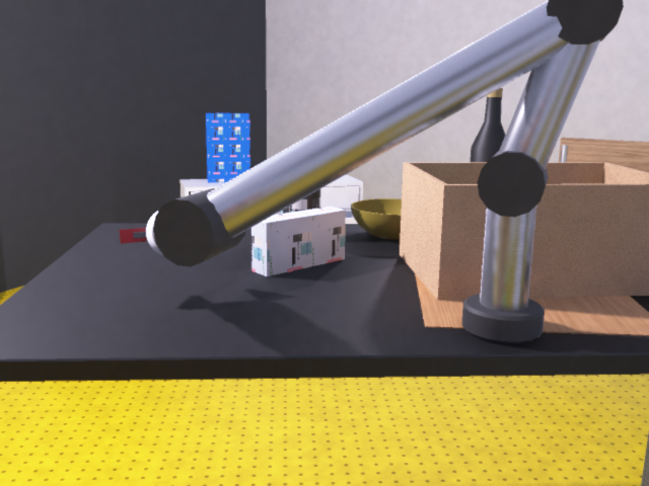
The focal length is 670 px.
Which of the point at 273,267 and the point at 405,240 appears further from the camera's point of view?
the point at 405,240

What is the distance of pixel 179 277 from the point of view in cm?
108.2

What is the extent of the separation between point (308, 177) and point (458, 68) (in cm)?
20.4

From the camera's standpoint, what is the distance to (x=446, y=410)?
89.53 inches

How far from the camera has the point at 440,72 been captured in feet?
2.439

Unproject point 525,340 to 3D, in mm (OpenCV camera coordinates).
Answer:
(247, 120, 826)

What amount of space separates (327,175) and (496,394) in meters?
1.853

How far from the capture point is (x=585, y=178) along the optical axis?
1.231 metres

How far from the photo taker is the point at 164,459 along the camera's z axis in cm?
196.4

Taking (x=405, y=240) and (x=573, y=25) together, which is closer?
(x=573, y=25)

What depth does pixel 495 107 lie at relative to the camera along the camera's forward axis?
1.292m

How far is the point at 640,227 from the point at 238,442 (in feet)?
4.715

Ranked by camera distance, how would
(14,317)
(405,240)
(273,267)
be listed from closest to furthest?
(14,317) < (273,267) < (405,240)

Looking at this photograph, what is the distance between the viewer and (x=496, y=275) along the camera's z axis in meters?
0.831

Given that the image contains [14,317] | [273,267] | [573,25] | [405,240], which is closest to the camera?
[573,25]

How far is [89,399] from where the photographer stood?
2317mm

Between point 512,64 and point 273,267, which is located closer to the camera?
point 512,64

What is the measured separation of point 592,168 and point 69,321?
925mm

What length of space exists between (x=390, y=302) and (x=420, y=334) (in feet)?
0.421

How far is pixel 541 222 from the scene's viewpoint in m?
0.973

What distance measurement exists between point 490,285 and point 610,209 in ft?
0.893

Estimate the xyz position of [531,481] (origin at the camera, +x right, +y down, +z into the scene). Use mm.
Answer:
(579, 667, 1880)

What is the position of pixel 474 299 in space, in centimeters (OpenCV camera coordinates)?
(19.6, 7.4, 88.2)
